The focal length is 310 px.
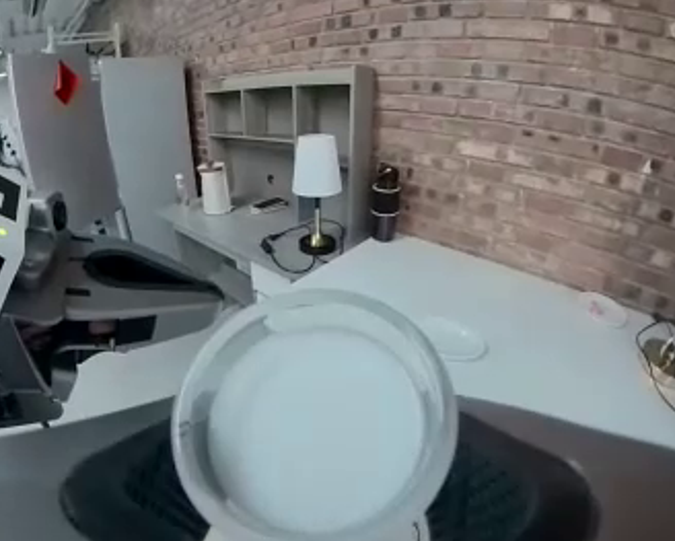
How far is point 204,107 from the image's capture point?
1323mm

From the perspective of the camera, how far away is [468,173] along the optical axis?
0.903 m

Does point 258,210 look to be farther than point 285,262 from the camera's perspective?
Yes

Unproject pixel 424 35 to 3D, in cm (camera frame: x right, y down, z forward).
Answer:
(27.7, -71.1, 78.9)

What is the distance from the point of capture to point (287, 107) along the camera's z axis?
3.908ft

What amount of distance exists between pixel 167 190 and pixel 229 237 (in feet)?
2.929

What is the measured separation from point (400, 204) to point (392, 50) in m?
0.531

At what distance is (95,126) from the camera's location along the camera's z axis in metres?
1.207

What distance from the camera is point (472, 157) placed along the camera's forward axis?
875 mm

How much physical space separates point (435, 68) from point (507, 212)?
0.492m

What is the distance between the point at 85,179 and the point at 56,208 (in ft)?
5.128

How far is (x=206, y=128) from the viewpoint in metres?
1.379

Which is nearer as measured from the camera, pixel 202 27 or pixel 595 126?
pixel 595 126

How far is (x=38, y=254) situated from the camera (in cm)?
11.9

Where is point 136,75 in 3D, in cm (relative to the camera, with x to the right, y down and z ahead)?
(-106.6, -102.9, 128.5)

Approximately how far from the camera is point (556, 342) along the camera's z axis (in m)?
0.647

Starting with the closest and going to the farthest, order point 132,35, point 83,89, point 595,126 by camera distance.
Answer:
point 595,126 → point 83,89 → point 132,35

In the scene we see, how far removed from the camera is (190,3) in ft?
4.331

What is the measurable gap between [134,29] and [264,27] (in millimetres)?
1733

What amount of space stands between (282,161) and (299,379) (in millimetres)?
1370

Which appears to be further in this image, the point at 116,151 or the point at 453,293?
the point at 116,151

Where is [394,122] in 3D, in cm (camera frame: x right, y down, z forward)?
(19.6, -49.9, 97.9)

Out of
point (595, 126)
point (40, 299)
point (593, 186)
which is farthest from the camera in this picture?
point (593, 186)
